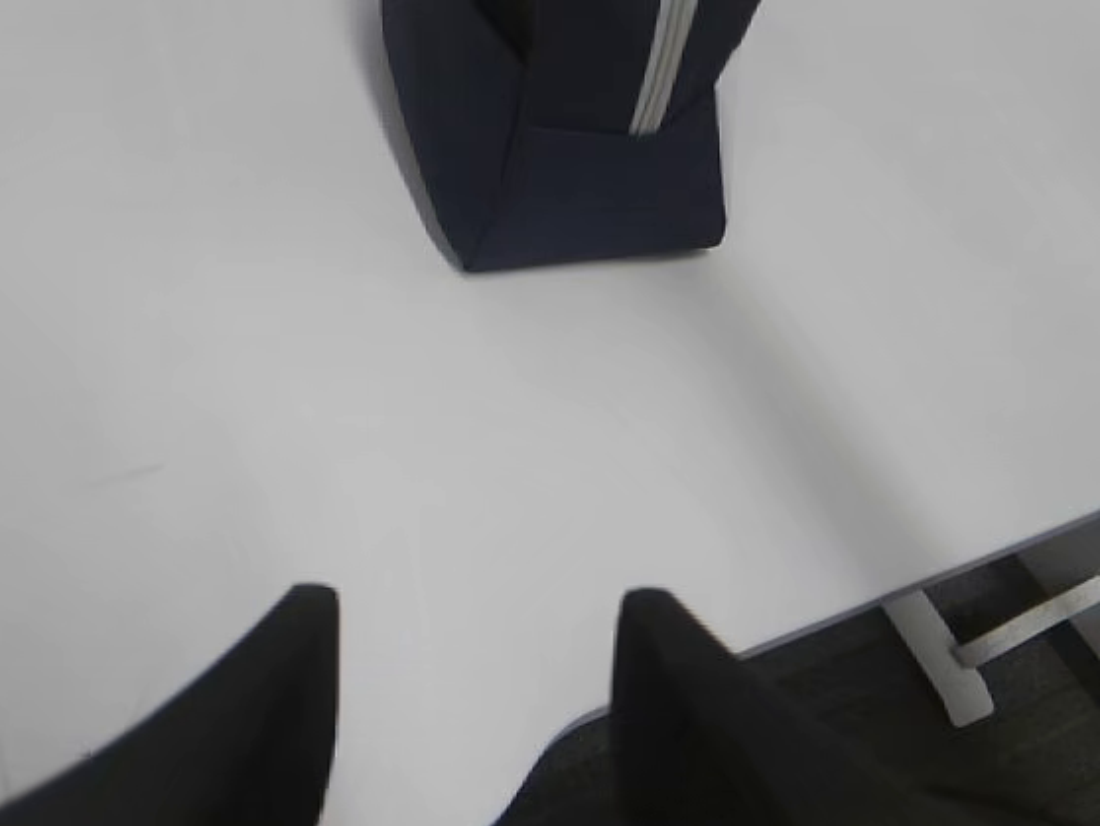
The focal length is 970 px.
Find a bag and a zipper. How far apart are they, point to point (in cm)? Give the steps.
Bag: at (558, 117), depth ≈ 39.8 cm
Zipper: at (673, 50), depth ≈ 37.8 cm
Gap in the image plane ≈ 4.6 cm
Depth gap = 39.8 - 37.8 = 2.0 cm
Total distance = √(gap in the image plane² + depth gap²) = √(4.6² + 2.0²) = 5.0 cm
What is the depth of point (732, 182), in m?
0.53
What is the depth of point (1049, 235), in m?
0.52
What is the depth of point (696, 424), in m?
0.44
